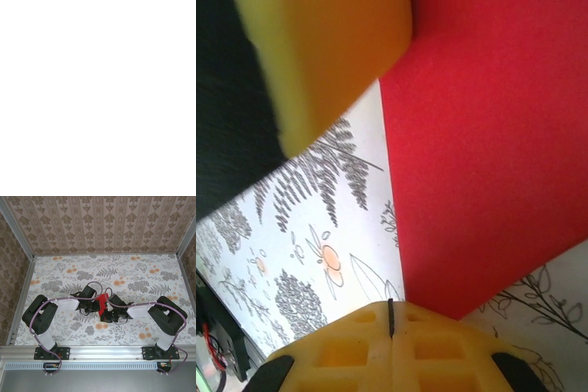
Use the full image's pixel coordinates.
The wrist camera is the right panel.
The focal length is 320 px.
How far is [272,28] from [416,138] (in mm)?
42

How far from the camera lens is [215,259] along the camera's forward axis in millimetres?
256

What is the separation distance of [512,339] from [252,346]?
0.834 feet

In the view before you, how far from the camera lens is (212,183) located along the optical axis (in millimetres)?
44

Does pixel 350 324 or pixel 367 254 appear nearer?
pixel 350 324

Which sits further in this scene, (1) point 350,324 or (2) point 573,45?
(1) point 350,324

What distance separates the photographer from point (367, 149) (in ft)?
0.288

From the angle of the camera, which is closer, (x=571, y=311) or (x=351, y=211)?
(x=571, y=311)

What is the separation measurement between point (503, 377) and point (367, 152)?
6.1cm

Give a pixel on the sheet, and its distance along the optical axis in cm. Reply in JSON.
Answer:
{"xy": [508, 147], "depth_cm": 6.0}

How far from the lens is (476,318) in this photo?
0.263 feet

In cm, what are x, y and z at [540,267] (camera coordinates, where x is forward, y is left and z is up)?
(6.4, -3.0, -1.4)

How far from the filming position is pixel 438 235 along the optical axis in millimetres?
79

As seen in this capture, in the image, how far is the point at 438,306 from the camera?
8.6 cm

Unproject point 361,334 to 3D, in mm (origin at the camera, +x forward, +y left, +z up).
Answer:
(71, 7, -31)

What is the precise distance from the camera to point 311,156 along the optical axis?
4.28 inches

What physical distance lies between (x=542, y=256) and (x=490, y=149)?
0.023m

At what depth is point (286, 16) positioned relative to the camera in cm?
3.9
